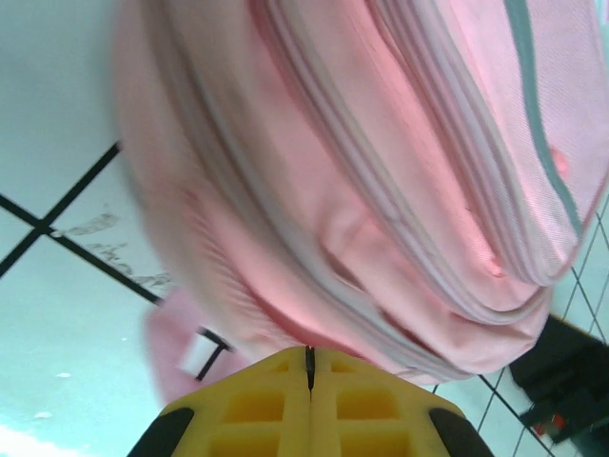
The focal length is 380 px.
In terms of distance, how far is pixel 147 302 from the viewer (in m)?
0.169

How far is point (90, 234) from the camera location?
0.153 metres

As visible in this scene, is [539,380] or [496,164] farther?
[539,380]

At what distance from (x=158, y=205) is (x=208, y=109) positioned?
0.048m

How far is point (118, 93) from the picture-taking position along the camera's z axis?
0.154 metres

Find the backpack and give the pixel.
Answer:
[381,171]

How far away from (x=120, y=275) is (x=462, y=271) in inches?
5.87

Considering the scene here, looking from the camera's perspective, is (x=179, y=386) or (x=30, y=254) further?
(x=179, y=386)

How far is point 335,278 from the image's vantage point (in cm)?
15.5

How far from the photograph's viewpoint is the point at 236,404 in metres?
0.070

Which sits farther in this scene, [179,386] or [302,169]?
[179,386]

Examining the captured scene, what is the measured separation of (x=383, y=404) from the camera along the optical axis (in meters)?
0.071

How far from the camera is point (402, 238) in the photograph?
0.502 feet

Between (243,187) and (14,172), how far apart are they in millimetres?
84

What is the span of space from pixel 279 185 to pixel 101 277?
3.35 inches

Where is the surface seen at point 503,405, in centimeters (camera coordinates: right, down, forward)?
(21.0, 18.2, 39.0)

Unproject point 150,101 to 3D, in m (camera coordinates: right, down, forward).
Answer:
(-0.060, -0.051, 0.148)

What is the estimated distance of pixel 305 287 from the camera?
15.9 cm
